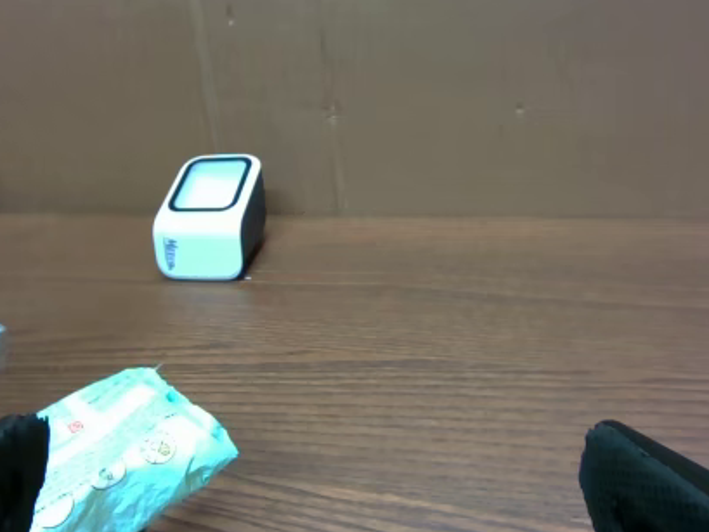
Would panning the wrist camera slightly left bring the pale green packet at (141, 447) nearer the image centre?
yes

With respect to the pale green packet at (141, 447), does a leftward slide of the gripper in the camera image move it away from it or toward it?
toward it

